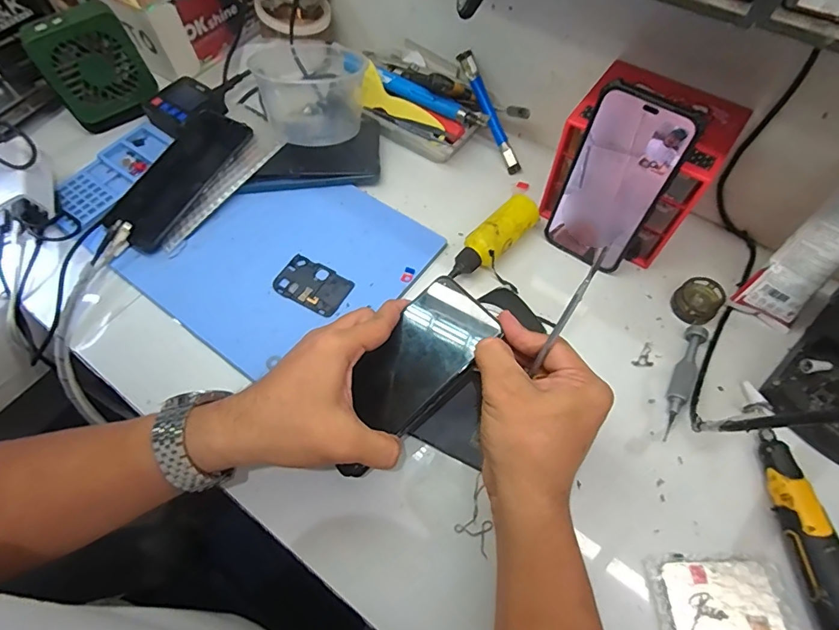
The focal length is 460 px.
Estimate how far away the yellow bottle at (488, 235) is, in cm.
46.0
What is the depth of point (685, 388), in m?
0.391
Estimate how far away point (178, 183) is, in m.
0.485
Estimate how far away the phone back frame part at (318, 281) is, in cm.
43.8
